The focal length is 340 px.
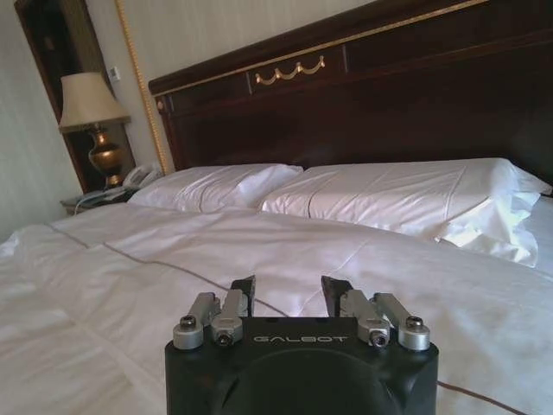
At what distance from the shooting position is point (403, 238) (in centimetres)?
62.5

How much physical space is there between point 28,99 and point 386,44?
320.1 cm

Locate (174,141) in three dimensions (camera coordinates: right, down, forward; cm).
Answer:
(-58.2, -41.0, 202.3)

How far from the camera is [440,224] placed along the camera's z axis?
0.743 metres

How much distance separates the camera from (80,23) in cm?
231.6

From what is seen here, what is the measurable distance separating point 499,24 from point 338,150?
2.074 feet

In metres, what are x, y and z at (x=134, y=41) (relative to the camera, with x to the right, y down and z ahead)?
(-0.835, -1.023, 2.032)

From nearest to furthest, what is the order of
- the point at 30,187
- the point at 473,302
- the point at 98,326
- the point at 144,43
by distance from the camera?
the point at 473,302
the point at 98,326
the point at 144,43
the point at 30,187

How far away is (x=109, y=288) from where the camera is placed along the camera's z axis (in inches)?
27.50

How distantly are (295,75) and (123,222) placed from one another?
0.876 meters

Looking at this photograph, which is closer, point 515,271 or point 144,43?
point 515,271

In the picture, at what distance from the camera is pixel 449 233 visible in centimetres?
71.5

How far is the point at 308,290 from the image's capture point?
0.528 meters

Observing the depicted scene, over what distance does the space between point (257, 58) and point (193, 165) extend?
78.5 cm

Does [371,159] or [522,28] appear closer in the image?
[522,28]

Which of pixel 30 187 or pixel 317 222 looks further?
pixel 30 187

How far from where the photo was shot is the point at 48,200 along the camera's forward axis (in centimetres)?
316.2

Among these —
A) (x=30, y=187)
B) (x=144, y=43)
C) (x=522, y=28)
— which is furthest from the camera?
(x=30, y=187)

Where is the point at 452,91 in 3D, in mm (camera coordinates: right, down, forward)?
(565, -372, 1052)

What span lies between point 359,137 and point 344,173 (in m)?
0.236

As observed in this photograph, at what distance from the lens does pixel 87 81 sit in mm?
2063

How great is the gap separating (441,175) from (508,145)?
291 mm

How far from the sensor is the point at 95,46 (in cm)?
230.3
